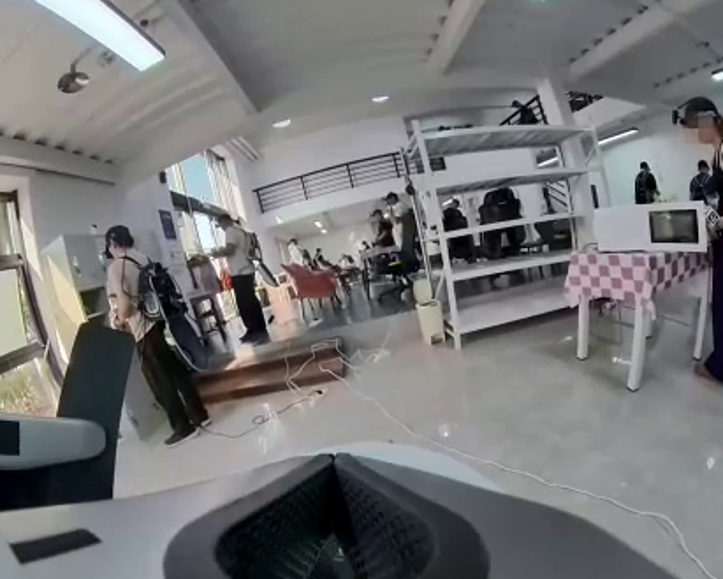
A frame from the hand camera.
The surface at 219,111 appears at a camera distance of 2.32 m.
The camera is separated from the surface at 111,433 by 0.12 m.
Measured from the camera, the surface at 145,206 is 2.87 m away.
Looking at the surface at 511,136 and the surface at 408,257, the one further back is the surface at 408,257.
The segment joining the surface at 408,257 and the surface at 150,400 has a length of 3.25 m.
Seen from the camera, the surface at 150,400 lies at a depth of 1.76 m.
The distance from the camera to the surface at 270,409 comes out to 1.83 m.
